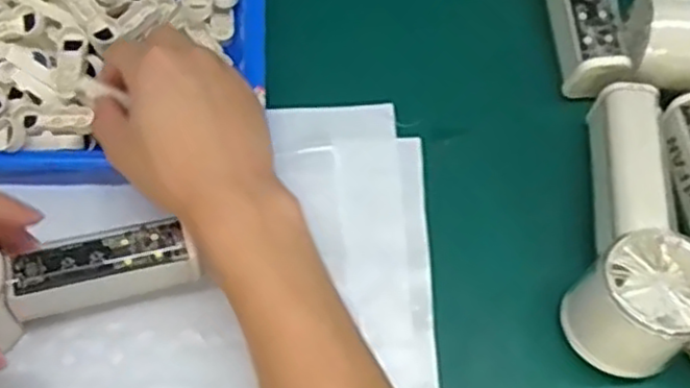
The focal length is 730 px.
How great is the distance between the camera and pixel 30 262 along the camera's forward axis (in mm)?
357

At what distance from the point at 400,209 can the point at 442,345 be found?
83 millimetres

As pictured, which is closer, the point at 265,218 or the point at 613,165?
the point at 265,218

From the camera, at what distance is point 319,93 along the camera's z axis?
0.46m

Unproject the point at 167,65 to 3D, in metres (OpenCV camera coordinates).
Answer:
(-0.086, -0.062, 0.346)

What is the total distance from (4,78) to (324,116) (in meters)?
0.20

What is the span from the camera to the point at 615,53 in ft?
1.47

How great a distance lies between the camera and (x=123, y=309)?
0.39 m

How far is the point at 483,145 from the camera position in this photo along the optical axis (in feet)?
1.51

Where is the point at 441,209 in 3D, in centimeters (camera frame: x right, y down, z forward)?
(5.4, 1.0, 43.7)

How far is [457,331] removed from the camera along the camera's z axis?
1.333 ft

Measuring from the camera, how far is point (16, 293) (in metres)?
0.35

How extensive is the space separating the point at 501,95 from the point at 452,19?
0.203 feet

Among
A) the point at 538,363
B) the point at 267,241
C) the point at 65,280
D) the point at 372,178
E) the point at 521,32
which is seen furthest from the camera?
the point at 521,32

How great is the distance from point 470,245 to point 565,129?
96 mm

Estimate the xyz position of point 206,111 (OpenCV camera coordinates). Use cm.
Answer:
(-6.7, -3.9, 34.4)

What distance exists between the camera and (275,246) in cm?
32.2

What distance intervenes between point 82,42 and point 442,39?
22.8 cm

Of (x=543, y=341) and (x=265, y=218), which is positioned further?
(x=543, y=341)

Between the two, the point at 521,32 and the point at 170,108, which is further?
the point at 521,32

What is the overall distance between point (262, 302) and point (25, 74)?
0.23 metres

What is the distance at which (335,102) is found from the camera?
0.46 meters

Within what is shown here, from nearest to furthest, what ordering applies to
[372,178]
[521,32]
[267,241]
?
[267,241], [372,178], [521,32]
